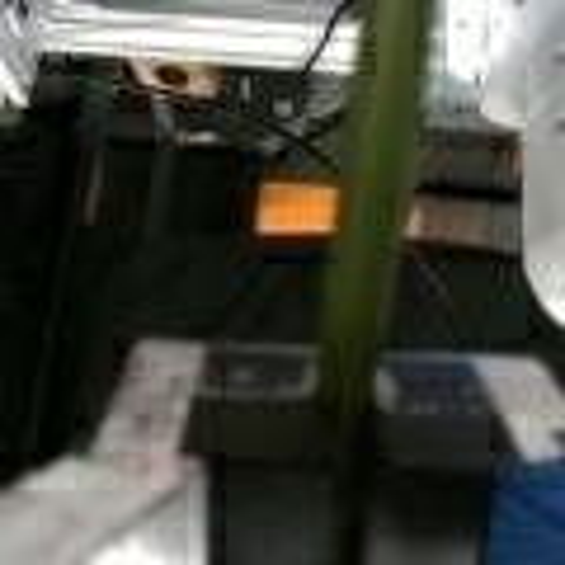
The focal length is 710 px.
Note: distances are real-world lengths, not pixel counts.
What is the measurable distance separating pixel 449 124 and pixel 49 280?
104.2 cm

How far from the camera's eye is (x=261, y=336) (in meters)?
1.059

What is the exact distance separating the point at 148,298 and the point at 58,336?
0.138 metres

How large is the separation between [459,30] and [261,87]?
1048 millimetres

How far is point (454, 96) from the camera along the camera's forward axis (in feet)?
1.791

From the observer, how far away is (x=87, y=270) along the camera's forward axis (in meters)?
1.074

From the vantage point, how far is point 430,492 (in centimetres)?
5.6

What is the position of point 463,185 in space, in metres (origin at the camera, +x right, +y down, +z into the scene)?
(0.467, -0.351, 2.110)

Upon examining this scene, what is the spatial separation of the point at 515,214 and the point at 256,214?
774mm

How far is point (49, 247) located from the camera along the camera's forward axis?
104.0 centimetres

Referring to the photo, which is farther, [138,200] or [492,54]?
[138,200]

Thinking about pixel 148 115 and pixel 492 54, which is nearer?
pixel 492 54

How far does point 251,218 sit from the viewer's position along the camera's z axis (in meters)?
2.137

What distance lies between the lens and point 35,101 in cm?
143.8

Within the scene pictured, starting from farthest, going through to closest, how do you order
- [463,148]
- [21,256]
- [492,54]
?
[463,148] → [21,256] → [492,54]

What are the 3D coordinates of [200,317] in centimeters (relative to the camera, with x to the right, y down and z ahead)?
(-15.8, 1.9, 106.6)

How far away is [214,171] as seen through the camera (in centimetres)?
207.9
